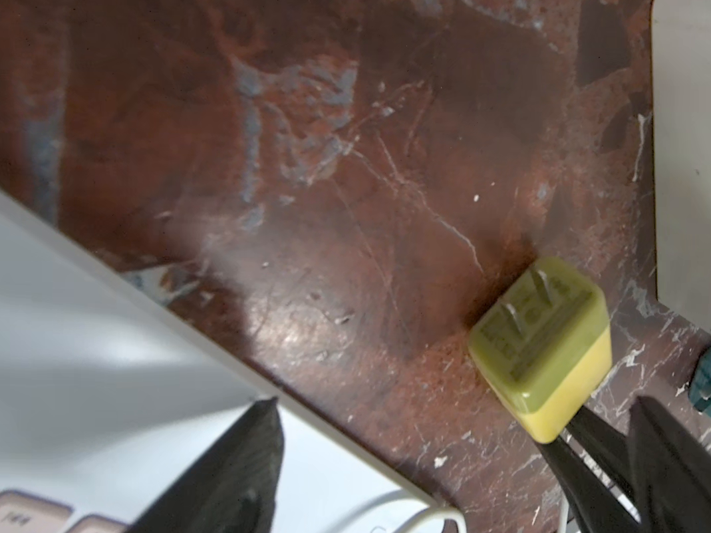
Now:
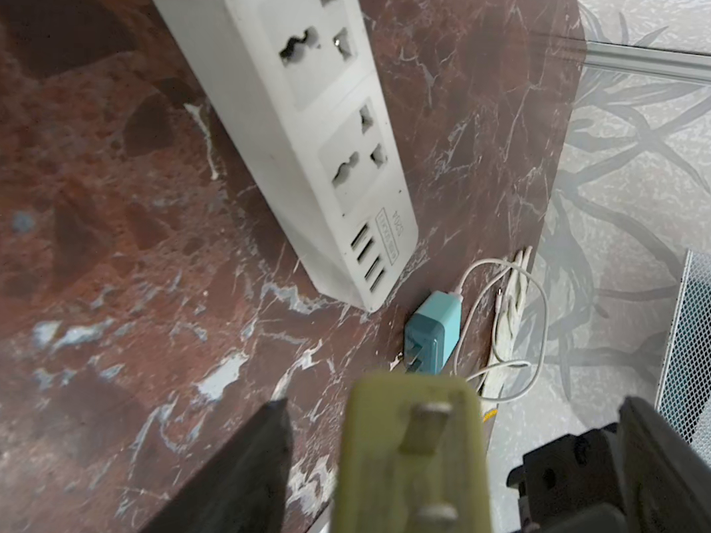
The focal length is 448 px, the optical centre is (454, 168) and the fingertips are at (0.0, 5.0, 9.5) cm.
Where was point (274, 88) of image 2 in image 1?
out of view
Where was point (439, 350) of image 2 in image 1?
out of view
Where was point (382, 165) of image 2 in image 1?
out of view
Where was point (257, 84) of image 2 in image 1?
out of view
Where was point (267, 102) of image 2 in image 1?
out of view
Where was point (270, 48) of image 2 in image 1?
out of view
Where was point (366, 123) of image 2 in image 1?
out of view
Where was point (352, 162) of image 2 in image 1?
out of view
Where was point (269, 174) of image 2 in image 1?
[681, 185]
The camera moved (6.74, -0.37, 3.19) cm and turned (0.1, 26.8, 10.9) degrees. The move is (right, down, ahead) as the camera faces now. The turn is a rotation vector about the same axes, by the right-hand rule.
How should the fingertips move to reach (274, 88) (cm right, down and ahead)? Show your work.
Same point in image 1: out of view, so can't triangulate
Estimated depth ≈ 13.1 cm
Right of the camera = (x - centre x) · depth / focal length = (274 - 454) · 13.1 / 448 = -5.3 cm
Down from the camera = (y - centre y) · depth / focal length = (88 - 168) · 13.1 / 448 = -2.3 cm
Offset = (right, down, depth) - fingertips = (-5.3, -2.3, 13.1) - (0.0, 5.0, 9.5) = (-5.3, -7.3, 3.6) cm
Would the fingertips close on that exact spot? no
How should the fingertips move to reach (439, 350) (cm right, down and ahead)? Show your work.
Same point in image 1: out of view, so can't triangulate
Estimated depth ≈ 32.0 cm
Right of the camera ≈ -1.0 cm
Down from the camera ≈ 12.2 cm
Offset = (right, down, depth) - fingertips = (-1.0, 12.2, 32.0) - (0.0, 5.0, 9.5) = (-1.0, 7.2, 22.5) cm
Would the fingertips close on that exact spot? no
